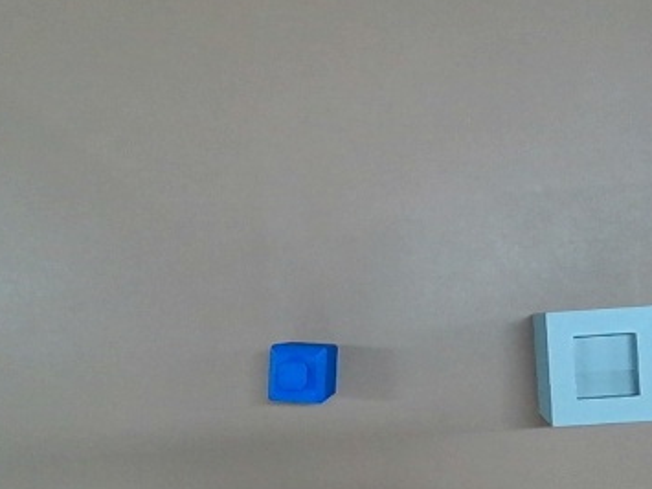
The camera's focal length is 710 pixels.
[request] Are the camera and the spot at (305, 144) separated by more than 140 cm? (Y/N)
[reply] N.
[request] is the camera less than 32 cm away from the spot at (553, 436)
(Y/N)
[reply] N.
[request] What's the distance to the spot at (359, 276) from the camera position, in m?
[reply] 0.638 m.
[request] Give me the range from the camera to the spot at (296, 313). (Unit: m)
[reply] Maybe 0.645 m.
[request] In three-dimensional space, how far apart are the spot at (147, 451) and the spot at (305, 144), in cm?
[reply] Looks like 31.3 cm.
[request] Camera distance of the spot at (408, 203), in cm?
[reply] Roughly 63.7 cm.
